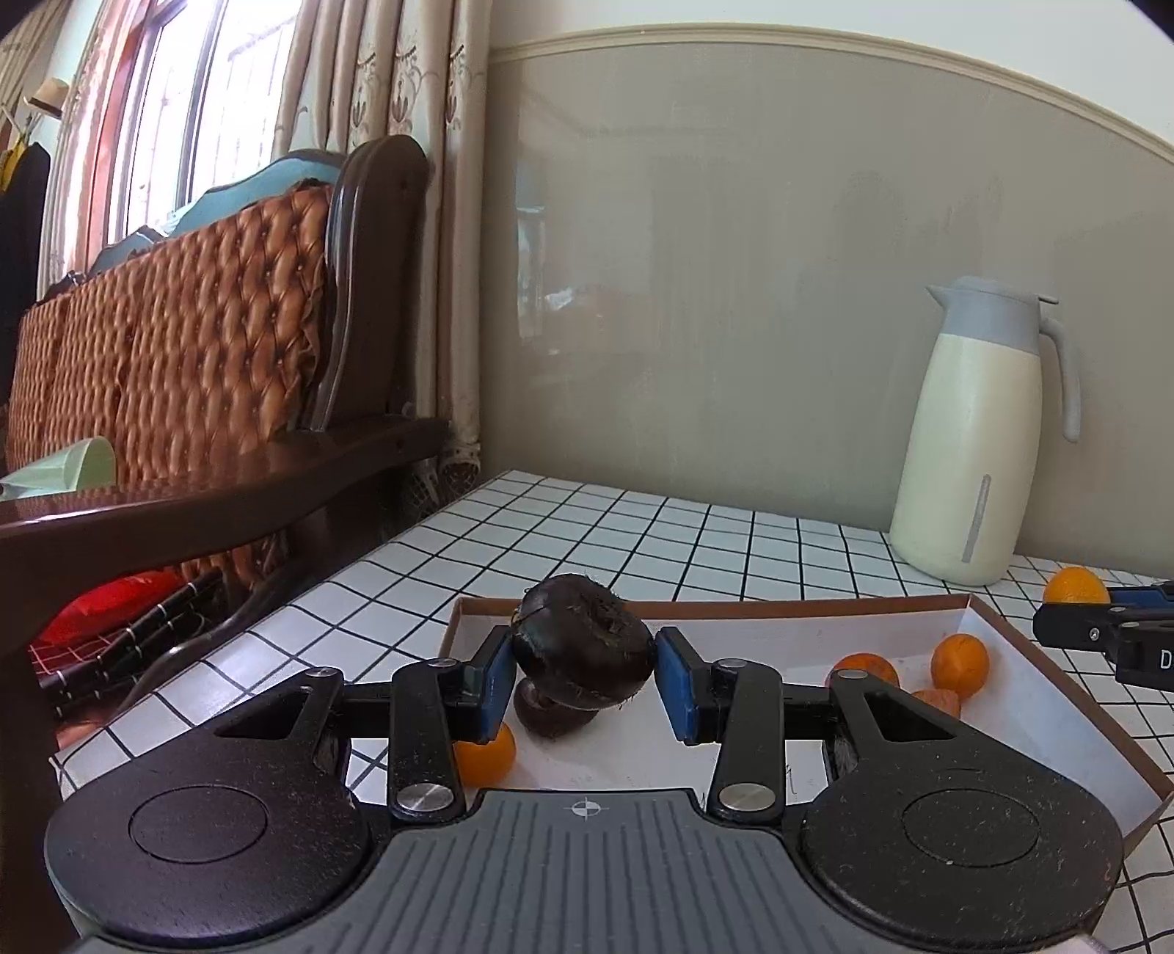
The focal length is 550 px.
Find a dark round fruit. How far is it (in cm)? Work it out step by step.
Location: (577, 641)
Opposite edges: (526, 592), (630, 696)
Apparent size = √((630 - 526)² + (696 - 592)²) = 147 px
Actual size ≈ 3.9 cm
Depth = focal length × actual size / apparent size = 550 × 3.9 / 147 = 14.6 cm
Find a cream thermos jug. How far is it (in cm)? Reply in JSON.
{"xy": [972, 452], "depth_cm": 37.9}
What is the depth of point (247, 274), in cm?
51.2
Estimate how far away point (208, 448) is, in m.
0.527
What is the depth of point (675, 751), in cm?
23.9
